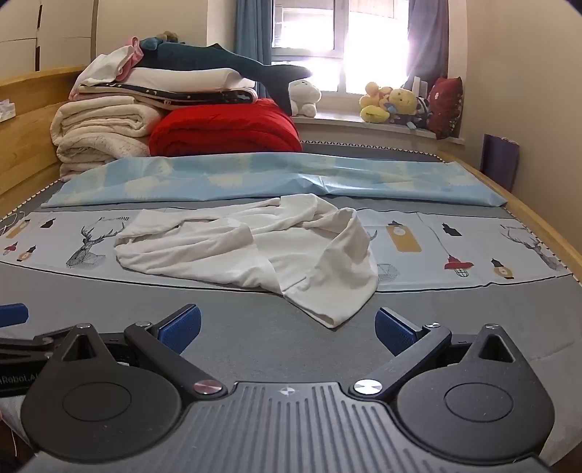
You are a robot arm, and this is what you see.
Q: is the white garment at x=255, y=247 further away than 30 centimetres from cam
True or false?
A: True
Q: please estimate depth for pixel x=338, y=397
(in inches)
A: 2.2
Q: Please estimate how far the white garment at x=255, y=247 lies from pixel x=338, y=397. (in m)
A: 0.498
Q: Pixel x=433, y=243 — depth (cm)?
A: 59.4
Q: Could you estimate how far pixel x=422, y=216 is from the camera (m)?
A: 0.718
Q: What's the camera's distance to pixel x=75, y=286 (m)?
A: 0.437
